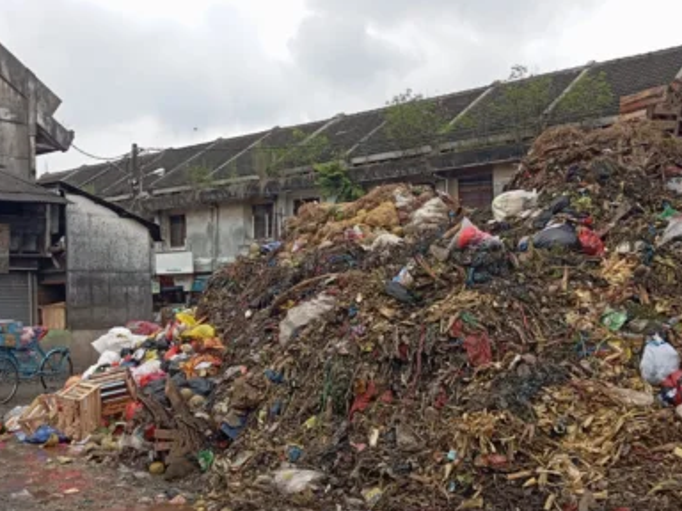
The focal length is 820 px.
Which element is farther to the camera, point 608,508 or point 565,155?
point 565,155

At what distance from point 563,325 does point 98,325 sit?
1363 centimetres

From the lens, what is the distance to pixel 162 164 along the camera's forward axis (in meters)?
29.7

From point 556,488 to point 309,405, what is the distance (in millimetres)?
2326

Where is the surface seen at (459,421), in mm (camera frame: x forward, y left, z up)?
(6299, -894, -1267)

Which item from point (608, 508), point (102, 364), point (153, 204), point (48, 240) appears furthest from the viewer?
point (153, 204)

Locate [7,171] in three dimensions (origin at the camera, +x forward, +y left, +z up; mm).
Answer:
(19733, 8234, 2096)

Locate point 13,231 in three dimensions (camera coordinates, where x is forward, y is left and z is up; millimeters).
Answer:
(17237, 7089, 526)

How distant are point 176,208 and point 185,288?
250 centimetres

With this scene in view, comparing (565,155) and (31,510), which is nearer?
(31,510)

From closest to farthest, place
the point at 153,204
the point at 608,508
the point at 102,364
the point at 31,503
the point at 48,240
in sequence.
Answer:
the point at 608,508 < the point at 31,503 < the point at 102,364 < the point at 48,240 < the point at 153,204

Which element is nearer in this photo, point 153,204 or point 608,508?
point 608,508

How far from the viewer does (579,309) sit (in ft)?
23.8

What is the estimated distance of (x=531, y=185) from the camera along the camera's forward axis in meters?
9.95

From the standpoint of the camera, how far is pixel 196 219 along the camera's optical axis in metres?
25.0

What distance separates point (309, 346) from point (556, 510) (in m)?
3.01

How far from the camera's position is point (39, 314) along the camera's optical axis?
17.9 metres

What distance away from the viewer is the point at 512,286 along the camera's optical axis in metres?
7.52

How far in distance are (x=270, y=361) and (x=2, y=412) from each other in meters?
5.05

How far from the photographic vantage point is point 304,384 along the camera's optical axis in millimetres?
7413

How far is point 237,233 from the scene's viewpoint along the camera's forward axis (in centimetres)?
2394

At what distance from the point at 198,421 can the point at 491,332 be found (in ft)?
9.35

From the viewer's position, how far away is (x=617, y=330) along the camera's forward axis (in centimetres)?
693
